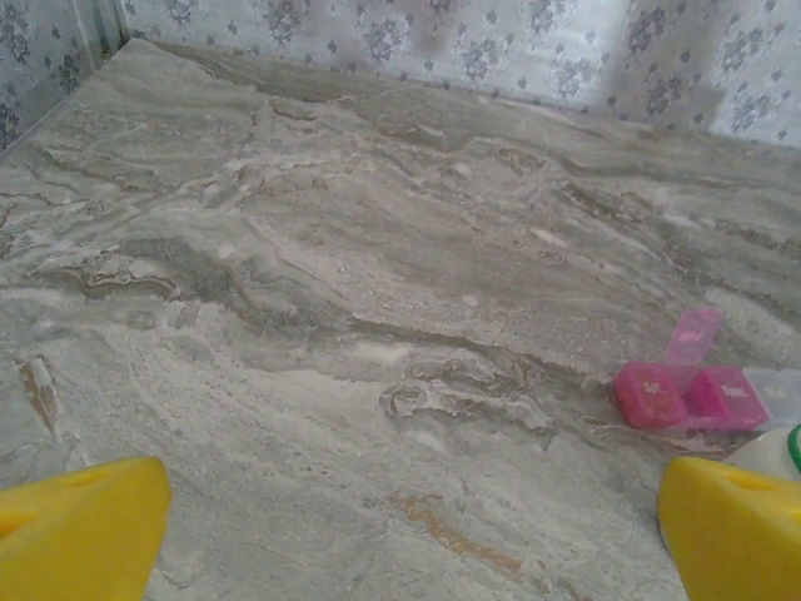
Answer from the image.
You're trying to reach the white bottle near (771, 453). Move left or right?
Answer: Right
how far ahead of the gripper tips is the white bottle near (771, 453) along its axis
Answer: 89 mm
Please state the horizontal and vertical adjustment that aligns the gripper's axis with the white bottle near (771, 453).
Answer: Right by 151 mm, down by 74 mm
